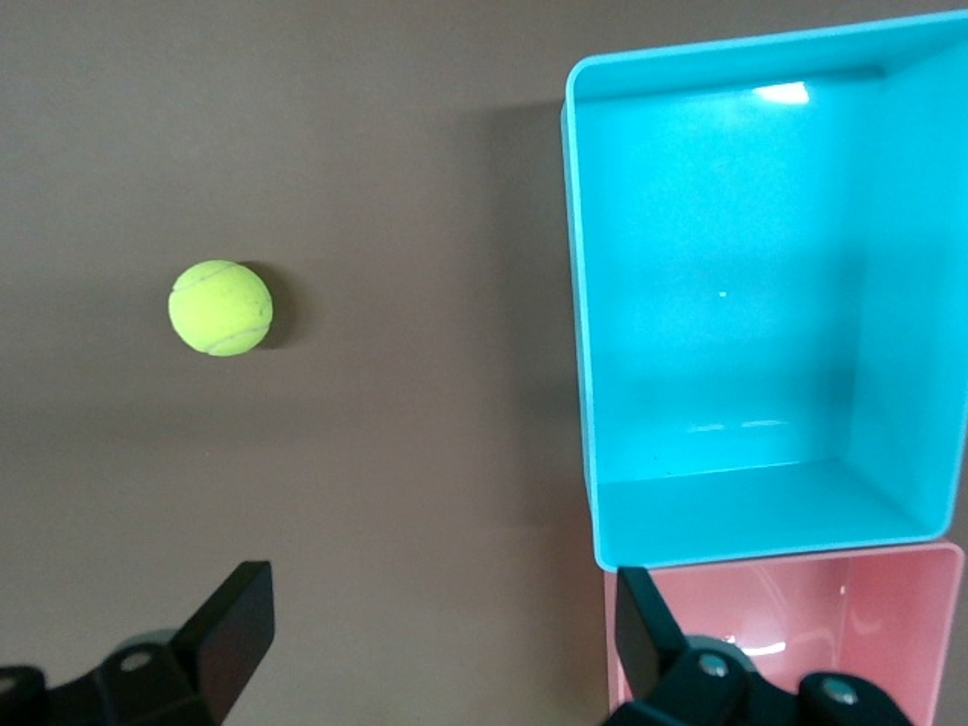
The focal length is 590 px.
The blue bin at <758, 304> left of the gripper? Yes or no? No.
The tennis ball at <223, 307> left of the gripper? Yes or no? Yes.
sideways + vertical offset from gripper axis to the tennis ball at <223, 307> Left 16.7 centimetres, up 7.1 centimetres.
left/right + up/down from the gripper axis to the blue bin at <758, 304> Right 22.3 centimetres, up 7.3 centimetres.
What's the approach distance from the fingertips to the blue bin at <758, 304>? Around 29.6 centimetres.
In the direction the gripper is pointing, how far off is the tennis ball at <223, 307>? Around 24.4 centimetres.
